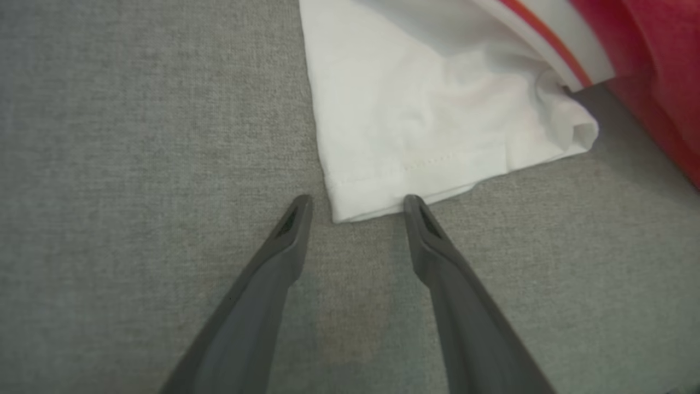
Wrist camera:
Looking at this photo, what's the depth of the point at (141, 85)?
92 mm
Guess how far the point at (153, 153) is from the lens.
89 mm
Depth-wise, which is further back, the point at (578, 375) or the point at (110, 35)?
The point at (578, 375)
What's the distance to the point at (500, 260) from the camera position?
108 mm
Let me know the depth of the point at (59, 33).
90 mm
What's the depth to the point at (338, 67)?
105 mm
